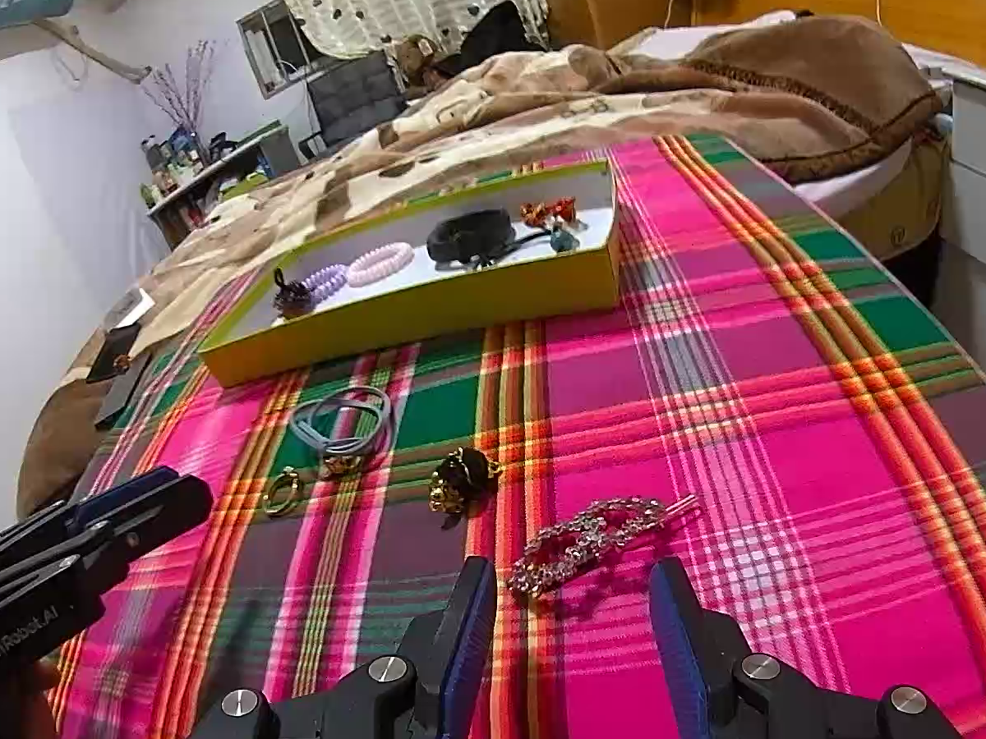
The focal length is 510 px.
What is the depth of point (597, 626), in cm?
13.4
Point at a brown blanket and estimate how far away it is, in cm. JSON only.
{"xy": [817, 96], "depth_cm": 59.5}
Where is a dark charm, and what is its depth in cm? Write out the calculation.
Position in the image: (465, 474)
Edge pixels: (429, 504), (489, 458)
Span in pixels = √((489 − 429)² + (504 − 458)²) = 76 px
True span ≈ 2.7 cm
Distance from the camera = focal length × true span / span in pixels = 510 × 2.7 / 76 = 18.1 cm
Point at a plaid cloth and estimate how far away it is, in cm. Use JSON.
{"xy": [885, 533], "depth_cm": 12.9}
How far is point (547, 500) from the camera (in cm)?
16.9
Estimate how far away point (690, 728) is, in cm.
7.3
